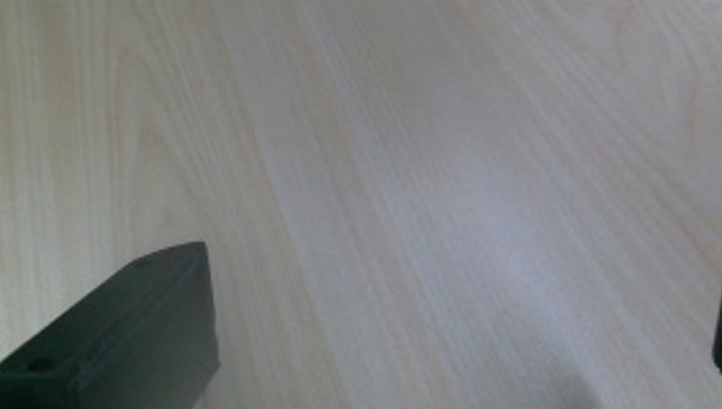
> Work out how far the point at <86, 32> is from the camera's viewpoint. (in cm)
23.7
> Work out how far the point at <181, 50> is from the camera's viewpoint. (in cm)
22.5
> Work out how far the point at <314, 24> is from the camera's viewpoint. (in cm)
22.0
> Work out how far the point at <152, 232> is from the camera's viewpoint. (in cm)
19.0
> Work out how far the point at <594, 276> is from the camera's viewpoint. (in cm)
15.8
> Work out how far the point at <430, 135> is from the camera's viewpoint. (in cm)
18.9
